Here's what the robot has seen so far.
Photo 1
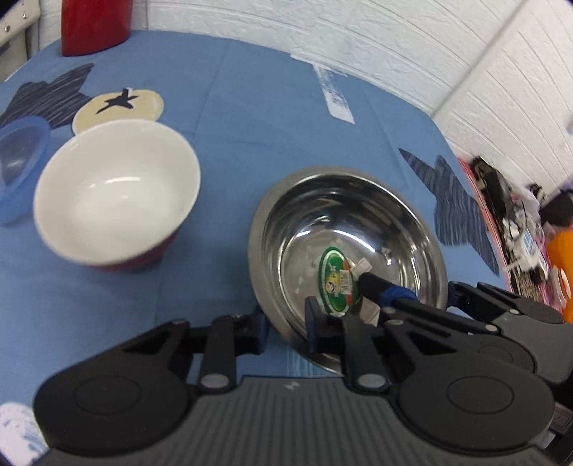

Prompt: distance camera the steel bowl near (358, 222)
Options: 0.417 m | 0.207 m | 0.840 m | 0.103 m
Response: 0.207 m

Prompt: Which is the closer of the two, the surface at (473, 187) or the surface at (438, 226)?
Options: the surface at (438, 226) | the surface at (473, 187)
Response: the surface at (438, 226)

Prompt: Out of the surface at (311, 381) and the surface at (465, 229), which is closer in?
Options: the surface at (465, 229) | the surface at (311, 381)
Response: the surface at (311, 381)

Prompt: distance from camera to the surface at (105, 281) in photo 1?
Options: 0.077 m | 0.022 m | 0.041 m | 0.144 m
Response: 0.144 m

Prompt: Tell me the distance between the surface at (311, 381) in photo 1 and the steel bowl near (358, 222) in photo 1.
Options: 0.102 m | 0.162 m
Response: 0.162 m

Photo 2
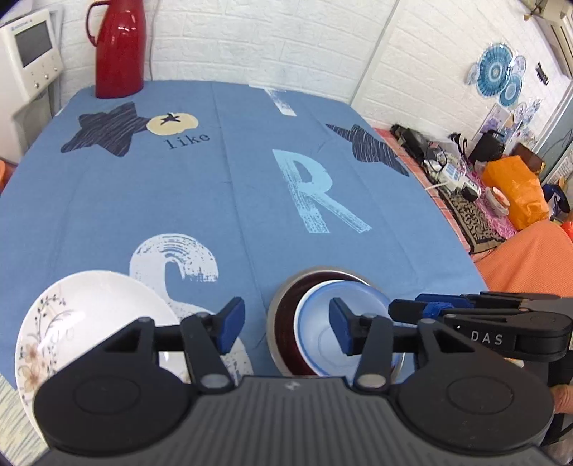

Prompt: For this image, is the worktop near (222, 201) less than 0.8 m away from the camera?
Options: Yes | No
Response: Yes

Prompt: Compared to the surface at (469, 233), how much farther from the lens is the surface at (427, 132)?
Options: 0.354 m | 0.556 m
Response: 0.354 m

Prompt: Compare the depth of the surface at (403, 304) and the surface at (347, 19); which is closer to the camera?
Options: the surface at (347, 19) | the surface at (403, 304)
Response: the surface at (403, 304)

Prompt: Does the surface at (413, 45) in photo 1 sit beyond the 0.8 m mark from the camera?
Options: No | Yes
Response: No

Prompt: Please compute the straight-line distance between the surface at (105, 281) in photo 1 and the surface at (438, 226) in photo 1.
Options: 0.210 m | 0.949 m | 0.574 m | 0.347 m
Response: 0.347 m

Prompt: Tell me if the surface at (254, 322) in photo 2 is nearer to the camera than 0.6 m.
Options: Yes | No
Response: Yes

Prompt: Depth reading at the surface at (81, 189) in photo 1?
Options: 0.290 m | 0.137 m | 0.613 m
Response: 0.137 m

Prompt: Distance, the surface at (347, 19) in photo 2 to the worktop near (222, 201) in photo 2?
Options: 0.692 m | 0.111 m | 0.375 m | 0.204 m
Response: 0.692 m

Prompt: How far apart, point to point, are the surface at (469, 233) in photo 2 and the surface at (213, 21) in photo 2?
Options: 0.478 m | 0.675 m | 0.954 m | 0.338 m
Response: 0.954 m

